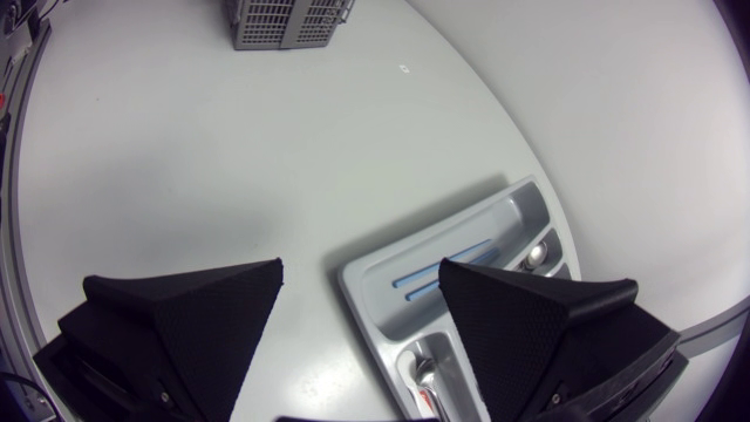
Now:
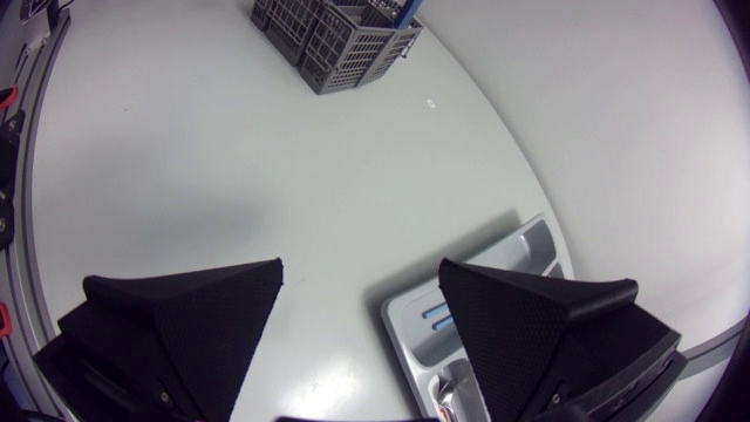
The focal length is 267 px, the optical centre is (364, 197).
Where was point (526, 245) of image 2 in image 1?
[517, 210]
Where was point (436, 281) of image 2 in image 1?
[401, 244]
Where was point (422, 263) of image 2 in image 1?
[391, 226]
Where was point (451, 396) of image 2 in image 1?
[432, 377]
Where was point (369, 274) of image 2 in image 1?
[328, 239]
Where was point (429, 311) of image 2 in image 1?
[400, 279]
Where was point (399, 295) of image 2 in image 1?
[358, 259]
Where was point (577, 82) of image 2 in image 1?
[561, 40]
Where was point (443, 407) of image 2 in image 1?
[423, 388]
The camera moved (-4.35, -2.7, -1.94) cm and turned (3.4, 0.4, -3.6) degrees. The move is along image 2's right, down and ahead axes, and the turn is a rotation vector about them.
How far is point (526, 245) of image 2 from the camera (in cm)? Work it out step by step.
Same point in image 1: (517, 210)
Lens distortion: too large to triangulate
Estimated depth ≈ 42.2 cm
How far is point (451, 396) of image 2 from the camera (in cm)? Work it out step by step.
Same point in image 1: (432, 377)
Lens distortion: too large to triangulate
Estimated depth ≈ 23.5 cm
